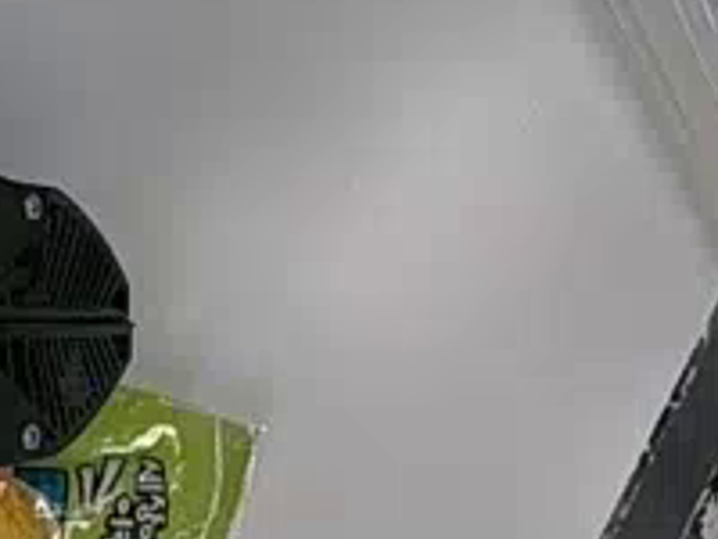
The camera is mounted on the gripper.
From the lens, the surface at [687, 177] is about 416 millimetres away.
In the depth comparison of the surface at [113, 5] and the surface at [285, 278], the closer one is the surface at [113, 5].
Between the surface at [522, 397] and the surface at [30, 66], the one closer to the camera is the surface at [30, 66].
As for the surface at [350, 181] and the surface at [525, 465], the farther away is the surface at [525, 465].
